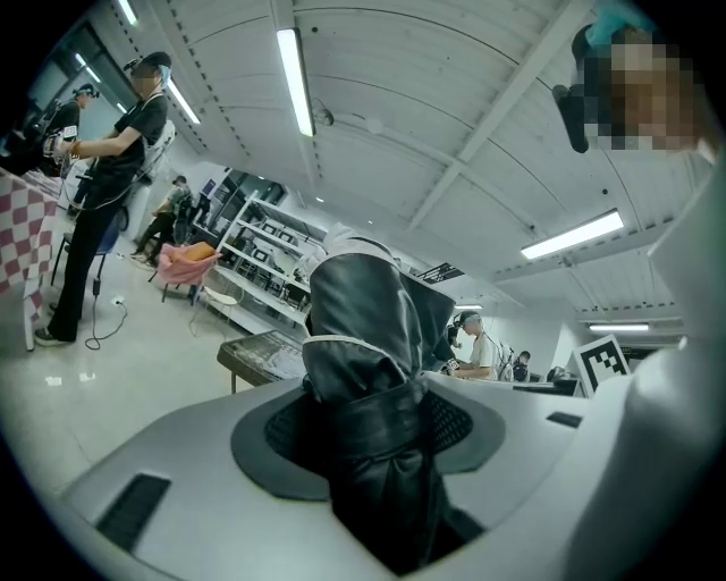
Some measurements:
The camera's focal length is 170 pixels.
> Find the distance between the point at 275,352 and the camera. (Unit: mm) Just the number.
809
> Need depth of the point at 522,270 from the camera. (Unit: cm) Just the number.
230.4
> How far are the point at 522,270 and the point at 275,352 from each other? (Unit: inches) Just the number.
139.0
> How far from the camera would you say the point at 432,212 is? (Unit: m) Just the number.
2.423
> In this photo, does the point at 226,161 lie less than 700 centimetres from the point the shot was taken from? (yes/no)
Yes.
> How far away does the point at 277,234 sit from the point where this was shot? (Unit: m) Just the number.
2.399
